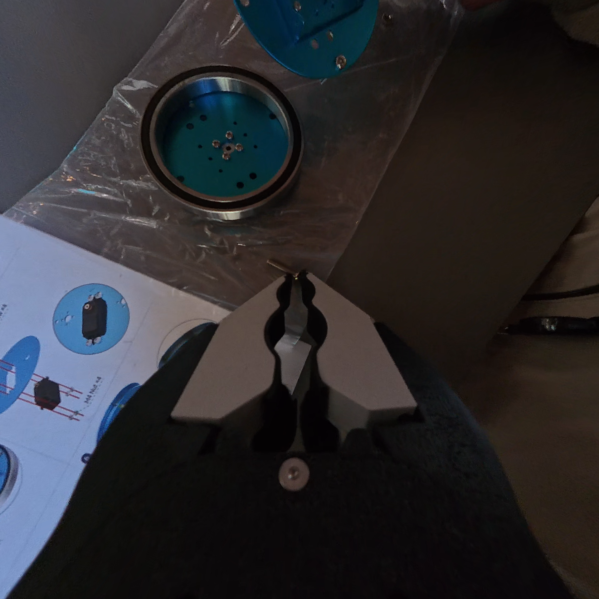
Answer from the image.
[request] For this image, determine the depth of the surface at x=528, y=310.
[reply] 17.0 cm
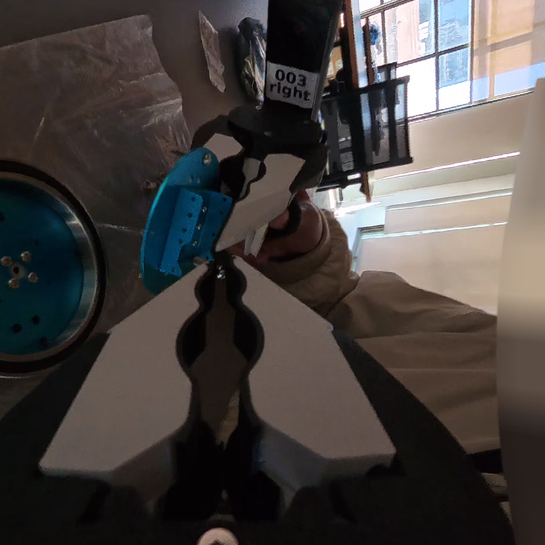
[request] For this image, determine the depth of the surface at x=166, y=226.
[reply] 17.0 cm
